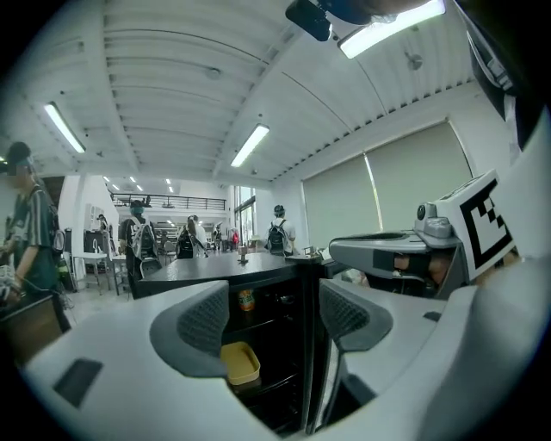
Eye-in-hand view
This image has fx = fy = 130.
(1) Find how much deeper the surface at (225,152) is than the orange can at (247,299) in this image. (Unit: feet) Round it. Format: JSON
Solution: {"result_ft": 7}
(2) Depth difference? the surface at (333,186) vs. the surface at (387,158). (Unit: feet) Round it. Format: JSON
Solution: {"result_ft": 3}
(3) Give the 3D distance separating the surface at (386,223) and the orange can at (247,299). (Unit: feet) Round it. Format: JSON
Solution: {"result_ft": 10}
